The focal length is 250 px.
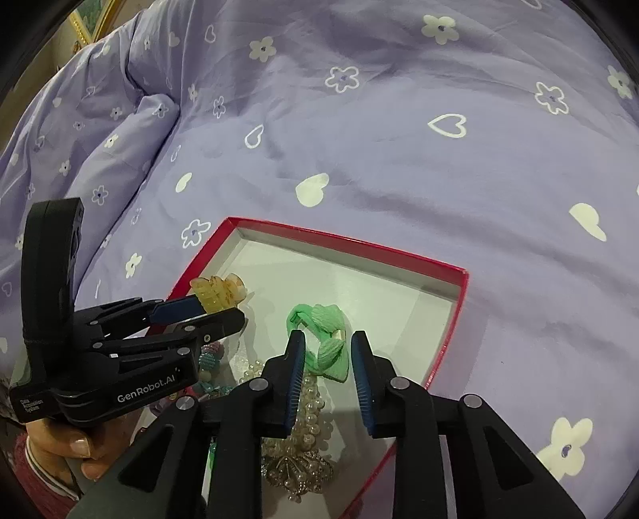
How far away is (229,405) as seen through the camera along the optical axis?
0.07 meters

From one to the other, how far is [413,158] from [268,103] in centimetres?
22.2

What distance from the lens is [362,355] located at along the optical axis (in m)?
0.10

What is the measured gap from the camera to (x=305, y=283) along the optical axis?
6.90 inches

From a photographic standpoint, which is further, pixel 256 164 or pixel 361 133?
pixel 256 164

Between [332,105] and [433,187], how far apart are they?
16.3cm

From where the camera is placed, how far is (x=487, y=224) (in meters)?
0.13

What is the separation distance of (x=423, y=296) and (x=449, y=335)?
0.144ft

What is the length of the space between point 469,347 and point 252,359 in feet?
0.45

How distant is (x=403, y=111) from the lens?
0.19 meters

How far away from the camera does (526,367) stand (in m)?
0.09

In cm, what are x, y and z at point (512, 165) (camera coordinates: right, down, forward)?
(14.3, -8.3, 13.3)

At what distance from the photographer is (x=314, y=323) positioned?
5.56 inches

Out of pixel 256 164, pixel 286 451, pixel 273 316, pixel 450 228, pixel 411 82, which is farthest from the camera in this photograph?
pixel 256 164

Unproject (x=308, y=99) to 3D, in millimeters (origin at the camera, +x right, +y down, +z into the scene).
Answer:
(-20, -211, 243)

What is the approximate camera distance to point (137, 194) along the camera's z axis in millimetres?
422

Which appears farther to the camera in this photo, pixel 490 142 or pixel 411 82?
pixel 411 82
